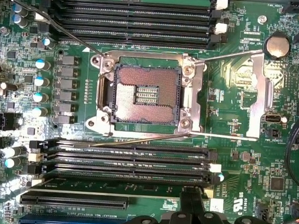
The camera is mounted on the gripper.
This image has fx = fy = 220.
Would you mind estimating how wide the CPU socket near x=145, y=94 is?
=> 59 mm
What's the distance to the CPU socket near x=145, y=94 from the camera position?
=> 190 mm
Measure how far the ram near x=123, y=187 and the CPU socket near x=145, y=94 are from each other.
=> 80 mm
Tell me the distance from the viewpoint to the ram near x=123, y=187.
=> 171 mm
